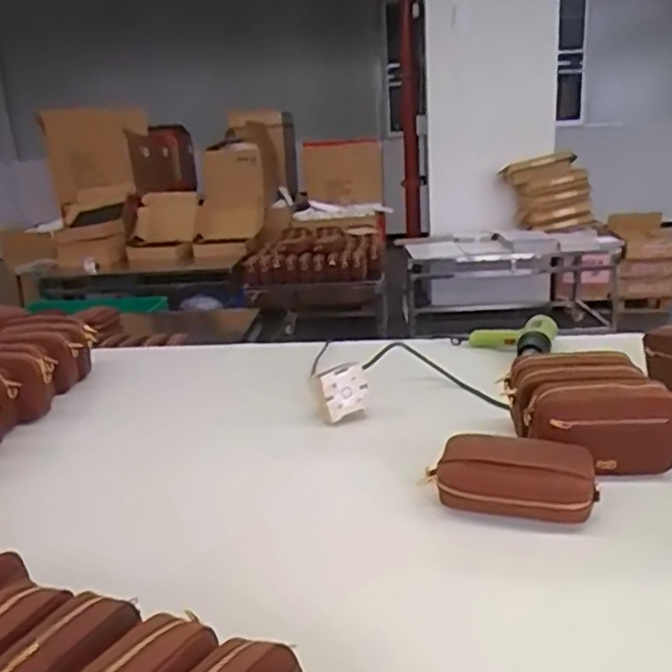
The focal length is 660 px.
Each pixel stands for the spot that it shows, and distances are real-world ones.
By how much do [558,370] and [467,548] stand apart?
30.9cm

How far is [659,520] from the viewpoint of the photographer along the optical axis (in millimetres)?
789

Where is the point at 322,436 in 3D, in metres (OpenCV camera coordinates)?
(-0.023, 0.167, 1.110)

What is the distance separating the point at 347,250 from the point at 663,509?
2.180 metres

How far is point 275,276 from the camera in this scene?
2.933m

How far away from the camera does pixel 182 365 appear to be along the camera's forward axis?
144.4cm

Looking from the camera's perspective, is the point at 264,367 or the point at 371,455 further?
the point at 264,367

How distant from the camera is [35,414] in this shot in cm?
123.9

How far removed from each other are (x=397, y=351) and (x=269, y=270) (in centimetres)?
184.5

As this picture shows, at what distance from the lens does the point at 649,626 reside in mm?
689

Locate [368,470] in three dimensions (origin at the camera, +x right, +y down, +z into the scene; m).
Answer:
(0.049, 0.201, 0.996)

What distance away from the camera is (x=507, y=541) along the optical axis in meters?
0.803

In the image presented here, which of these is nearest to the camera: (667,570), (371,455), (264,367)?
(667,570)

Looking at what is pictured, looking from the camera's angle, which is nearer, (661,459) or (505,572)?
(505,572)

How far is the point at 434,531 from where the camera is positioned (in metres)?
0.841

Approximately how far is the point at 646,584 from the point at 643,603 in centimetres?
2.2

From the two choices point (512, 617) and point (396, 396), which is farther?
point (396, 396)

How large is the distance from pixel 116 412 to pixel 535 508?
804 millimetres

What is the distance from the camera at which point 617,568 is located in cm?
74.3

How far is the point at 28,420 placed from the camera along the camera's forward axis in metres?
1.239

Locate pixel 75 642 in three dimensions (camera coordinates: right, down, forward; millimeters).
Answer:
(-202, 239, 517)

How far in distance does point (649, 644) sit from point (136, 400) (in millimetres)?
962

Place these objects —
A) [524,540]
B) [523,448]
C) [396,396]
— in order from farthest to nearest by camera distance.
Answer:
[396,396] > [523,448] > [524,540]
